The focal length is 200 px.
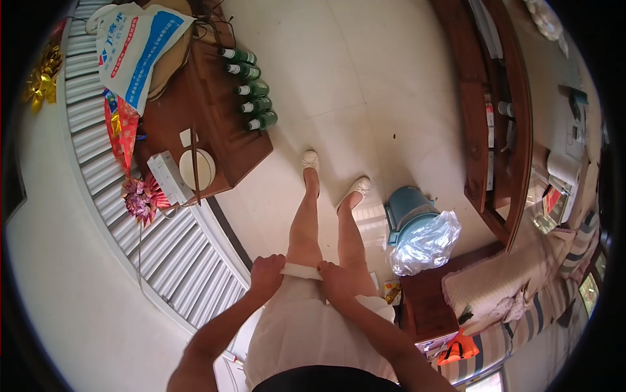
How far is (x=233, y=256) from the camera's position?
118.5 centimetres

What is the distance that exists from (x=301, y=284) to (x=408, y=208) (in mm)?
695

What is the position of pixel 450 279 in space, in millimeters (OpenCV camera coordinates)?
(924, 545, 976)

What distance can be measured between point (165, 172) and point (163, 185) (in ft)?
0.22

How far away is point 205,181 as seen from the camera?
1.690 feet

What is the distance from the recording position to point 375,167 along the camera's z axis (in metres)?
0.95

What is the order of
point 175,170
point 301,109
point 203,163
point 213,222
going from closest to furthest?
point 203,163
point 175,170
point 301,109
point 213,222

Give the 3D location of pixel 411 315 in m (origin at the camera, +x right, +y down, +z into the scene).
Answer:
(0.606, 0.712, 0.919)

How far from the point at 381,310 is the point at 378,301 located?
0.130ft

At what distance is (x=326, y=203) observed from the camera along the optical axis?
3.457 ft

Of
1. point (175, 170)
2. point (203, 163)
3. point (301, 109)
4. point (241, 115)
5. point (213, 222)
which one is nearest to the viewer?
point (203, 163)

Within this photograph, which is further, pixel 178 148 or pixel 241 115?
pixel 241 115

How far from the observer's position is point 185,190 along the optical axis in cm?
59.6

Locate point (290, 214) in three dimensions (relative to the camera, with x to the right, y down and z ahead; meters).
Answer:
(-0.102, 0.108, 1.118)

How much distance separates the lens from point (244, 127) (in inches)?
26.98

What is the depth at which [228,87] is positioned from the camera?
2.020 ft

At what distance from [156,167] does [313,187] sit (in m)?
0.67

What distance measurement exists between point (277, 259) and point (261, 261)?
39mm

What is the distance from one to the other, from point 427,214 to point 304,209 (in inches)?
20.04

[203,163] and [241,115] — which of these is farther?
[241,115]

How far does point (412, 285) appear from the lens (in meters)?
1.10

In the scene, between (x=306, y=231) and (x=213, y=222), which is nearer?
(x=306, y=231)

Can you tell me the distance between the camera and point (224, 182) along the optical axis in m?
0.58
